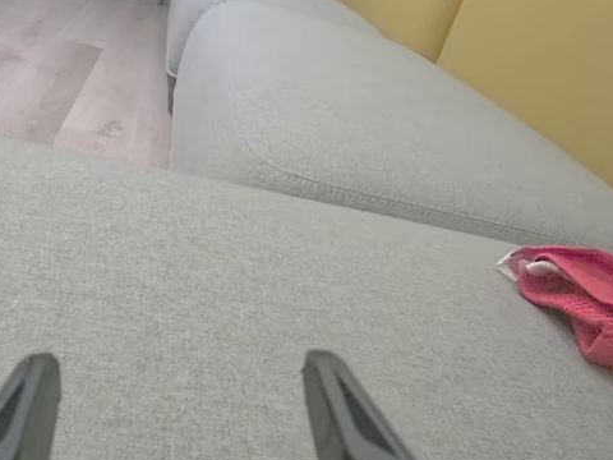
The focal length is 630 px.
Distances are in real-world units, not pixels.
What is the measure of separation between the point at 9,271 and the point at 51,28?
2366mm

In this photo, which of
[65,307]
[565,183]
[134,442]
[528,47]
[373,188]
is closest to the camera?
[134,442]

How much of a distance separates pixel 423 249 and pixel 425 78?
0.802m

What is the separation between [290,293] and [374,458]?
0.221m

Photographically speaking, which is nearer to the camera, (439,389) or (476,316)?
(439,389)

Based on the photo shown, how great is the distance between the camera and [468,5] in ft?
5.483

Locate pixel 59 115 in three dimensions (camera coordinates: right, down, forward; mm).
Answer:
(-619, -294, 1547)

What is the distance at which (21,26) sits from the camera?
2219mm

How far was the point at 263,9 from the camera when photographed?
1.405m

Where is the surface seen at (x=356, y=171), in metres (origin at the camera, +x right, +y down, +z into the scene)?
(0.048, -0.056, 0.668)

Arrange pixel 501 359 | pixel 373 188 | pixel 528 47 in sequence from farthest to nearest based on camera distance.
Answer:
pixel 528 47 > pixel 373 188 > pixel 501 359

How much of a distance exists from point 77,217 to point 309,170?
36.4cm

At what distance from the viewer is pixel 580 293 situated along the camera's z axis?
0.369 m

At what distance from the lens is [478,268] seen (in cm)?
41.2

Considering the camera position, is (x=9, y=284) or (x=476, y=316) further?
(x=476, y=316)

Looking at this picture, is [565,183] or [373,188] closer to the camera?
[373,188]

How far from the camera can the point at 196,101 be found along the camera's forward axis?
1.032 metres

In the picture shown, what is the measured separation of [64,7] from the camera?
8.934 feet

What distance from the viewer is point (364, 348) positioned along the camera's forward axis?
0.916 ft

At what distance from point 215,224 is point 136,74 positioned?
1.876m

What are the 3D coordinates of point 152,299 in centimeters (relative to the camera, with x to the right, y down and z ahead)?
(-6.5, 2.9, 25.9)

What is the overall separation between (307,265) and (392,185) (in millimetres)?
349

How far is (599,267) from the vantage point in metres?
0.369
